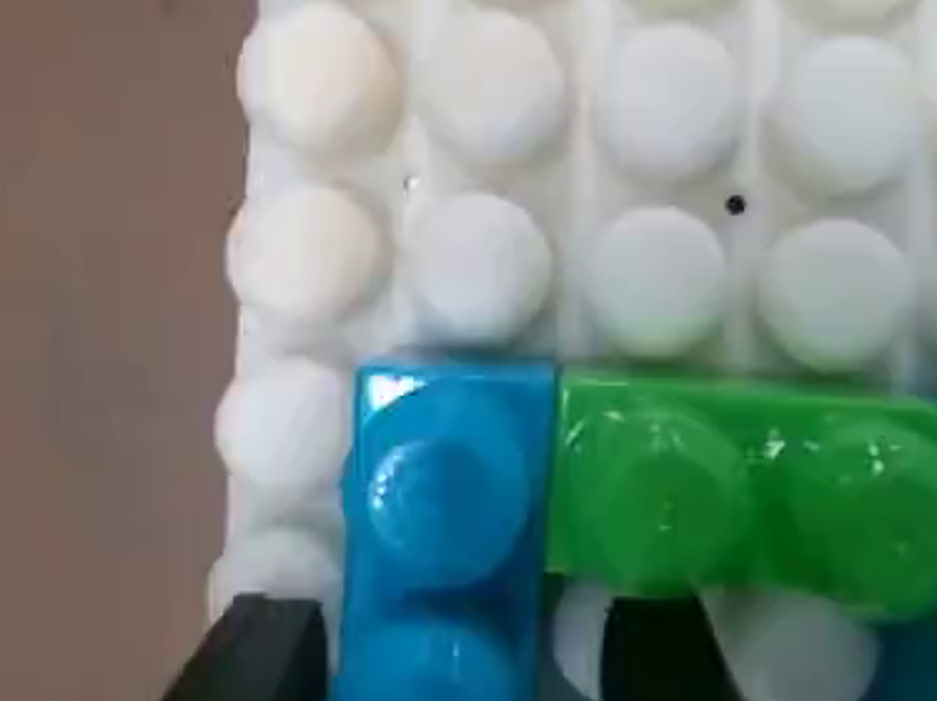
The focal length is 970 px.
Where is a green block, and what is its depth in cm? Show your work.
Pixel: (692, 484)
Edge pixels: (758, 584), (777, 387)
Apparent size = √((777 - 758)² + (584 - 387)²) = 198 px
Physical size ≈ 2.9 cm
Depth = focal length · physical size / apparent size = 970 · 2.9 / 198 = 14.2 cm
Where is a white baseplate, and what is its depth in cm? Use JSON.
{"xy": [800, 46], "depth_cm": 17.3}
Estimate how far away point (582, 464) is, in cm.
13.9
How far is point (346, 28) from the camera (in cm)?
16.9
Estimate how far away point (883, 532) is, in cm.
13.0
